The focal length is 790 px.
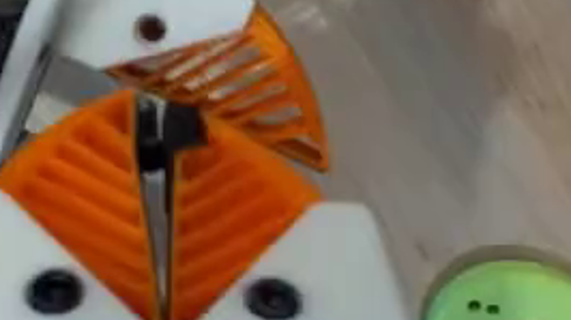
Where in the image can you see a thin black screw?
[159,132]

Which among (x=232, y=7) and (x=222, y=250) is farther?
(x=232, y=7)

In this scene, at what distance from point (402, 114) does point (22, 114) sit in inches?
8.98

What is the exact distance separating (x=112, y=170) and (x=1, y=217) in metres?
0.027

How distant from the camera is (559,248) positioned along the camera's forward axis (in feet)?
1.388

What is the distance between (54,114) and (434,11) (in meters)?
0.208

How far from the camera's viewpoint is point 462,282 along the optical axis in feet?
1.357

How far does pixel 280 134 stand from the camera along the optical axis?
24.6 centimetres

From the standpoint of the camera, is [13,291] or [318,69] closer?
[13,291]

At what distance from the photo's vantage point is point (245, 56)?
0.235m

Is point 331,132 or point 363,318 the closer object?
point 363,318

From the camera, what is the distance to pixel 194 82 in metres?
0.238

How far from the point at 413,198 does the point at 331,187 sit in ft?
0.134

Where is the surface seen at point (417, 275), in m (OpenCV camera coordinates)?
(0.066, 0.059, 0.434)

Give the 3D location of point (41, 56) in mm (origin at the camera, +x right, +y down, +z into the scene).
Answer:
(-72, -30, 223)

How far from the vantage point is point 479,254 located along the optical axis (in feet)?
1.404

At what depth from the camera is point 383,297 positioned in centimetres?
14.3

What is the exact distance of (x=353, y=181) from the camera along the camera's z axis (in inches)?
16.64
